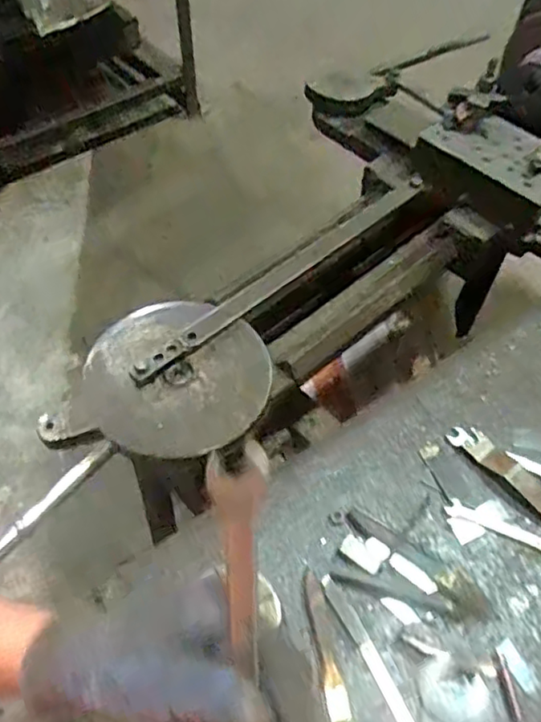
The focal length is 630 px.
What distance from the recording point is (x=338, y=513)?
0.591m

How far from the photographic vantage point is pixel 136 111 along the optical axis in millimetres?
2371

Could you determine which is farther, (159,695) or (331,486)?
(331,486)

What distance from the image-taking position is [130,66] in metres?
2.367

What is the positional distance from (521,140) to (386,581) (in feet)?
1.855

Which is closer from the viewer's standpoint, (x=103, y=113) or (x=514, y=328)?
(x=514, y=328)

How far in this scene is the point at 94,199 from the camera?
8.478ft

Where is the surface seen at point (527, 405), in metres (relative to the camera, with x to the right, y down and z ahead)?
(0.282, 0.050, 0.688)

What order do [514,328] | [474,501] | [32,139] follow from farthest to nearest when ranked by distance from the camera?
[32,139] > [514,328] > [474,501]

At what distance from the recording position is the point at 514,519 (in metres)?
0.605

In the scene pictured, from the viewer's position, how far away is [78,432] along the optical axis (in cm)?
60.6

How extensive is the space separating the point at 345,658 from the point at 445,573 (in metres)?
0.122

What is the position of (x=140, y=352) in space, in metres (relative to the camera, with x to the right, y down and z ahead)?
(-0.133, -0.008, 0.652)

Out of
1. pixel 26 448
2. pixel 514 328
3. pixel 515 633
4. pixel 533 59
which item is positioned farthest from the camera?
pixel 26 448

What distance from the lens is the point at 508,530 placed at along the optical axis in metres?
0.598

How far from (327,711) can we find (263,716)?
285mm

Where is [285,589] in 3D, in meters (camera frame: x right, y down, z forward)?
(0.013, 0.203, 0.549)

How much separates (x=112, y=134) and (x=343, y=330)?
77.09 inches

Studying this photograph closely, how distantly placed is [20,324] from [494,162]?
1402mm

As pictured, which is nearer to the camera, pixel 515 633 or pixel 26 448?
pixel 515 633

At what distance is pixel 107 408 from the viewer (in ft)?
2.039

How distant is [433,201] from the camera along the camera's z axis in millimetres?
820

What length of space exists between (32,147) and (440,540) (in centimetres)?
211.5
